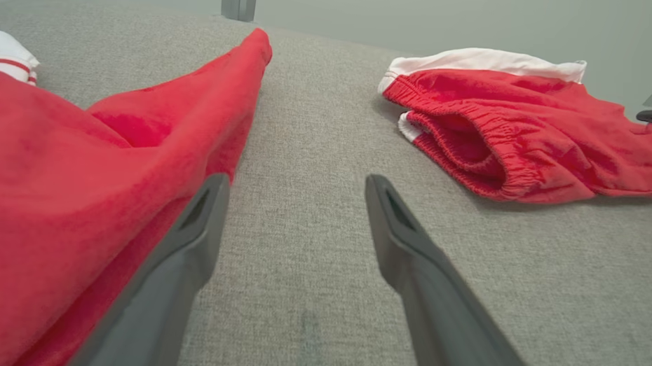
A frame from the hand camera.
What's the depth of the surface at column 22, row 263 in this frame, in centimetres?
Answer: 7.8 cm.
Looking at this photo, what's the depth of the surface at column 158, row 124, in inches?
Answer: 6.8 in.
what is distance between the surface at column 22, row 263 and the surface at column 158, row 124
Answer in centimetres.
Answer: 10.9 cm.
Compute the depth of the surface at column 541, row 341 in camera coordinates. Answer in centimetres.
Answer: 16.7 cm.
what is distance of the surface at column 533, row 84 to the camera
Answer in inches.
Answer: 11.7 in.
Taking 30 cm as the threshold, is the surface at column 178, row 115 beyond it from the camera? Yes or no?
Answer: No.
